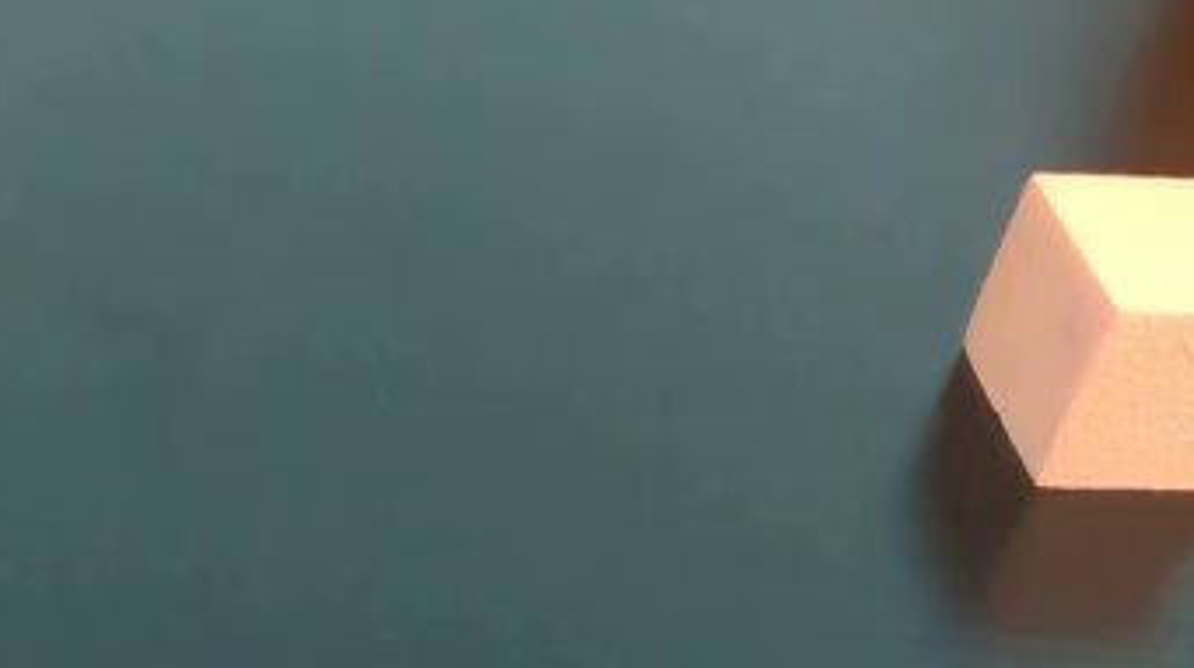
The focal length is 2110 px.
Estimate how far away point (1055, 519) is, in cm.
33.3
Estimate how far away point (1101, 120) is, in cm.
43.4
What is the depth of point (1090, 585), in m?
0.323
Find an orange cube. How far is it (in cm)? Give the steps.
Pixel: (1143, 327)
Endpoints: (1143, 489), (1150, 175)
Size in pixels = √((1150 - 1143)² + (489 - 175)²) = 314 px
True size ≈ 5.2 cm
Depth = focal length × true size / size in pixels = 2110 × 5.2 / 314 = 34.9 cm
